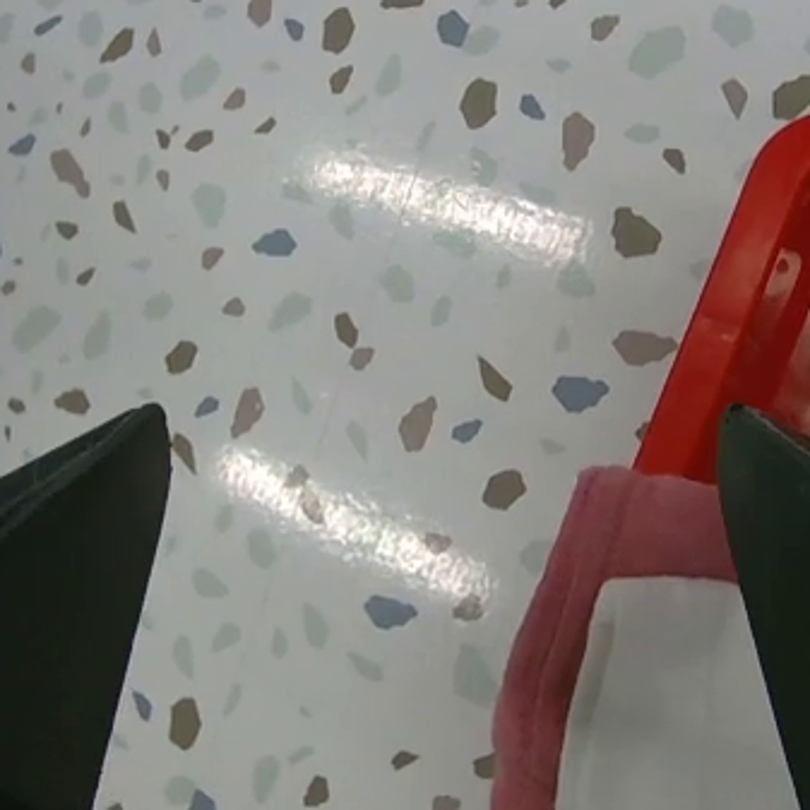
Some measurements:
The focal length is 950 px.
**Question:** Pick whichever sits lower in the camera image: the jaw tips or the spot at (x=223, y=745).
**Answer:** the spot at (x=223, y=745)

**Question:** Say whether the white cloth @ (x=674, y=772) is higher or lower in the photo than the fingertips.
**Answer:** lower

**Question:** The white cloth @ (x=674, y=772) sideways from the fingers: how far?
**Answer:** right: 4.5 cm

